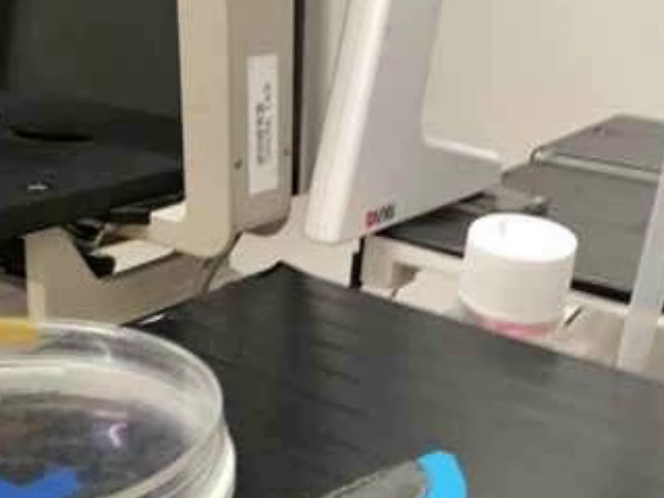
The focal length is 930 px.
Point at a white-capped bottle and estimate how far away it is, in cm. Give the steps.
Pixel: (519, 272)
Endpoints: (460, 264), (568, 284)
Size in pixels = √((568 - 460)² + (284 - 264)²) = 110 px
Physical size ≈ 3.8 cm
Distance from the camera = focal length · physical size / size in pixels = 930 · 3.8 / 110 = 32.1 cm
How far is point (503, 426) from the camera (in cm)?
26.2
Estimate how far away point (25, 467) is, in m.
0.196
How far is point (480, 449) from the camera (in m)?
0.248
